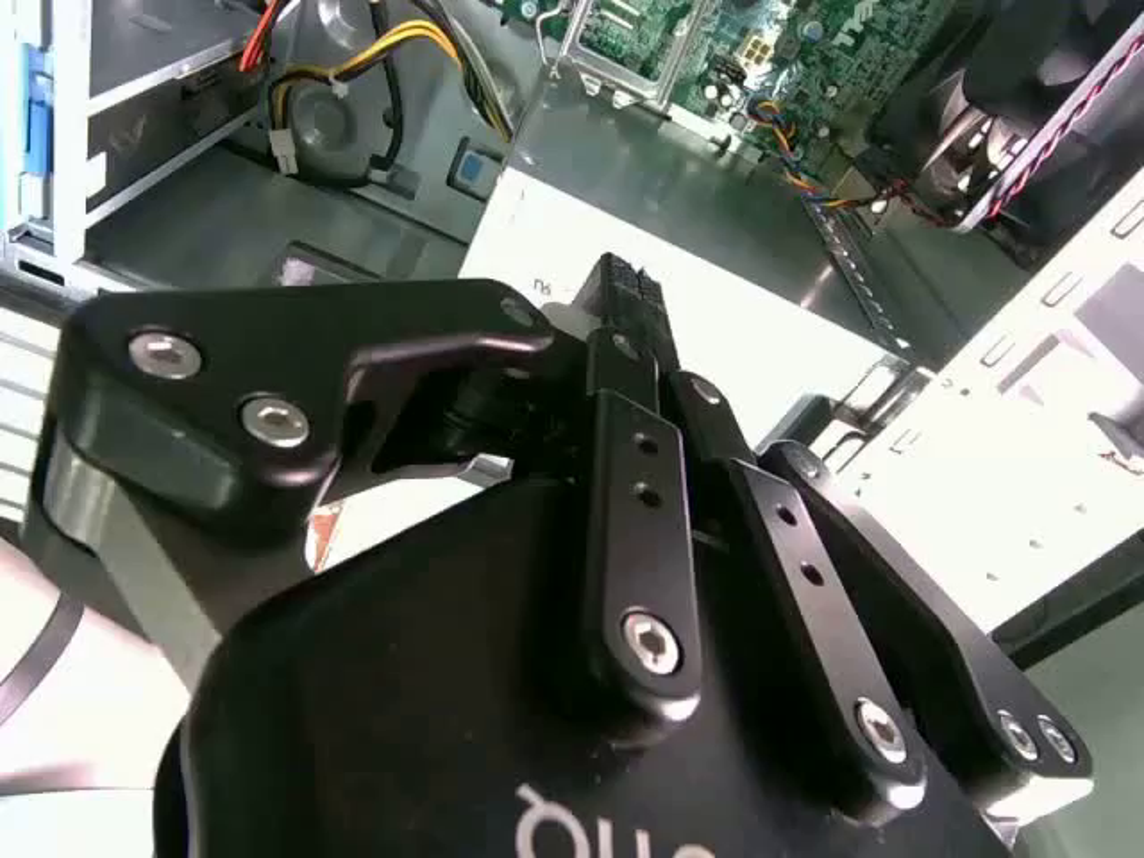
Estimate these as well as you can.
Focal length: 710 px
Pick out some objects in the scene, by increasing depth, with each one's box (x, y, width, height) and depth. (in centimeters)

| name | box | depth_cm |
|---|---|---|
| open metal computer case | [0, 0, 1144, 627] | 20.2 |
| black cooling fan | [858, 0, 286, 263] | 20.5 |
| yellow and black cable | [268, 20, 191, 109] | 25.7 |
| green motherboard | [579, 0, 377, 184] | 29.9 |

